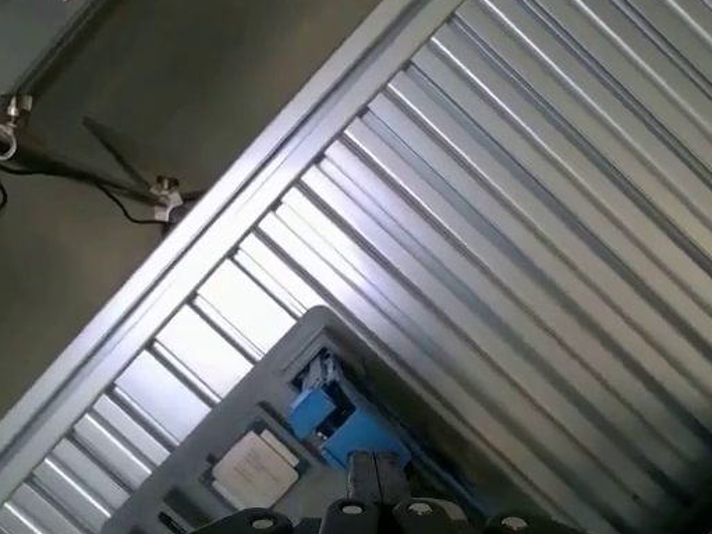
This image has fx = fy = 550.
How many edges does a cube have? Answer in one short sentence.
A cube has twelve edges.

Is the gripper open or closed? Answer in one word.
Closed

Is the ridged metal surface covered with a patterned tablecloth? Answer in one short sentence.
No, the metal surface has no tablecloth on it.

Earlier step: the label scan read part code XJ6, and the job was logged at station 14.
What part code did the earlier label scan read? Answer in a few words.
Part code XJ6

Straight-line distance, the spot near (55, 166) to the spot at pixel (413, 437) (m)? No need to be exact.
Around 0.36 meters, point to point.

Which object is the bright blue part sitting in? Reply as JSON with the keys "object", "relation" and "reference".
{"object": "bright blue part", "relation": "in", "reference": "grey holder"}

